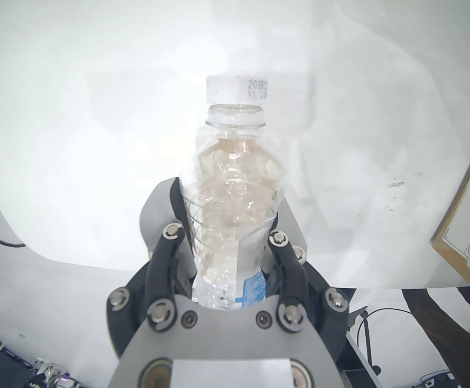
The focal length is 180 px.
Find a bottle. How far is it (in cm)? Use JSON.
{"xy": [230, 183], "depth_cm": 8.9}
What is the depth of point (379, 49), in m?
0.103
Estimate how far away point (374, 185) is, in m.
0.146
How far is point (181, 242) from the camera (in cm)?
9.0
